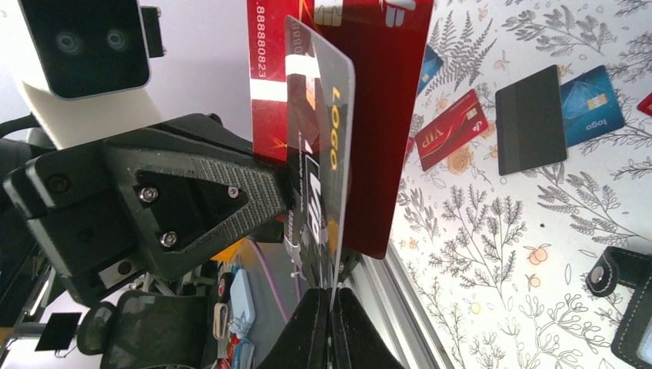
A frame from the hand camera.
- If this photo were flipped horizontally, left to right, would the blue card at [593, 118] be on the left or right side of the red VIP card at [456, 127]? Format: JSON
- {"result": "left"}
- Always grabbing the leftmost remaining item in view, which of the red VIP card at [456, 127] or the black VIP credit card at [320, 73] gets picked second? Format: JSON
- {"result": "the red VIP card"}
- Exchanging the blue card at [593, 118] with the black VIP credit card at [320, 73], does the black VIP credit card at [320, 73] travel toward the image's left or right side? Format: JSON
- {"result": "right"}
